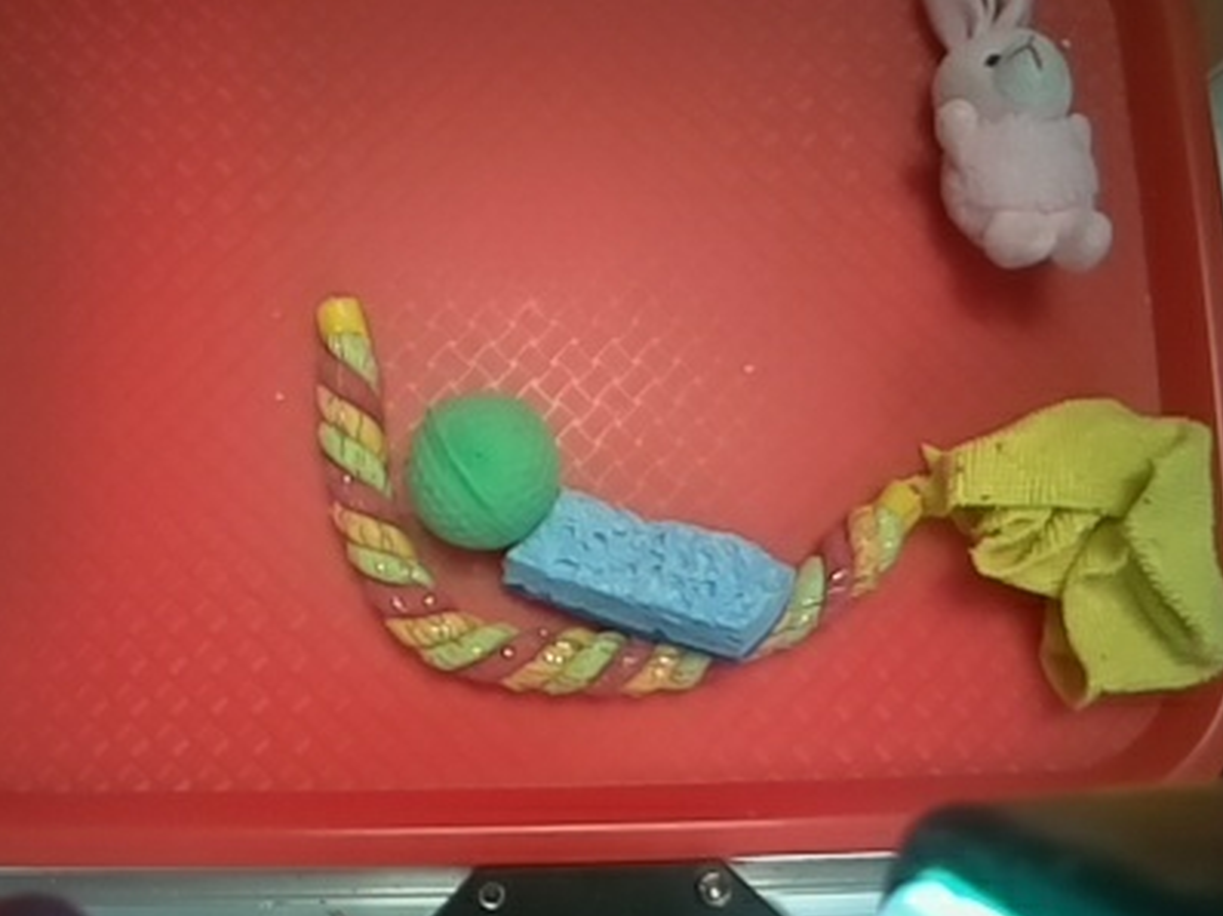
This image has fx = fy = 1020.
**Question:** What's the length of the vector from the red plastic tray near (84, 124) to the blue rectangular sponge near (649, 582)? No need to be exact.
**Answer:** Roughly 0.21 m in a straight line.

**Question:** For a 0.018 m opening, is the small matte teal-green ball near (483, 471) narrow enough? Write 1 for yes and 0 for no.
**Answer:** 0

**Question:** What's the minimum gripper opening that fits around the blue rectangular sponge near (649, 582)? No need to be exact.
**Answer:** 0.03 m or so.

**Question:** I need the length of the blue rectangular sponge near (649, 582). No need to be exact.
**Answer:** Around 0.07 m long.

